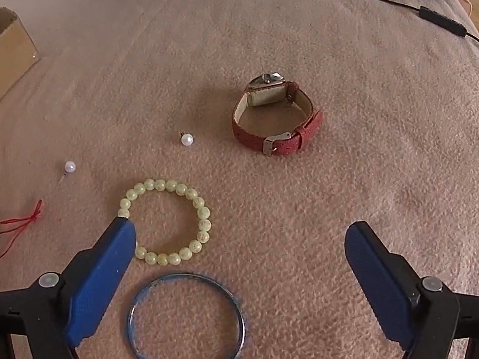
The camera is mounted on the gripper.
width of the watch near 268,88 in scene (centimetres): 5.9
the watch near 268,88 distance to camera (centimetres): 21.4
